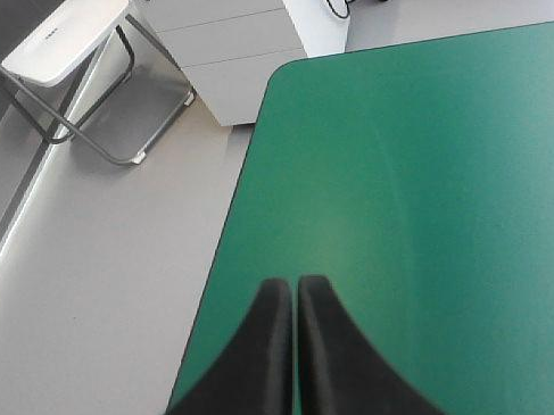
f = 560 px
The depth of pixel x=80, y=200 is 205cm.
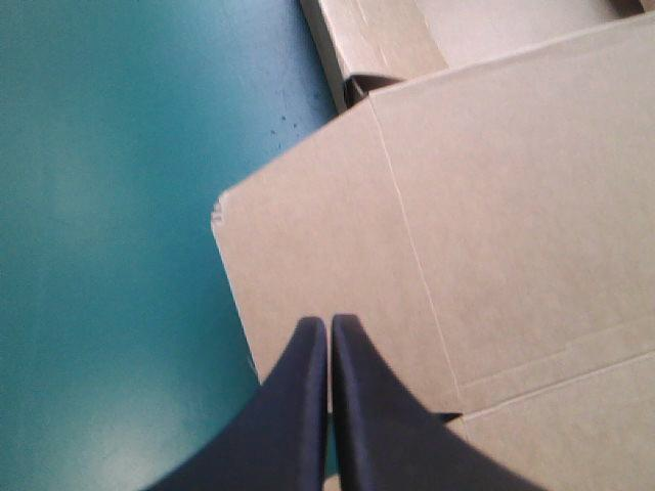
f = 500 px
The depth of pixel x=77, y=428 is 31cm.
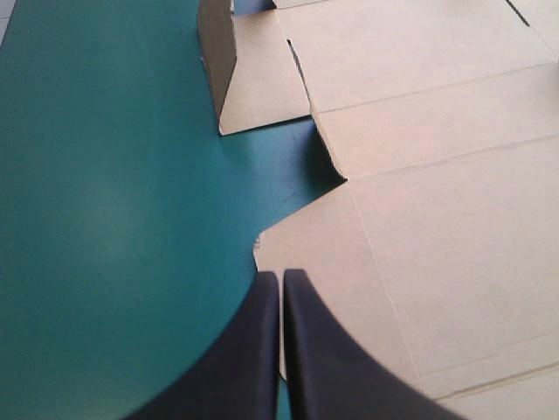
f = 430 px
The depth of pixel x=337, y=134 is 44cm.
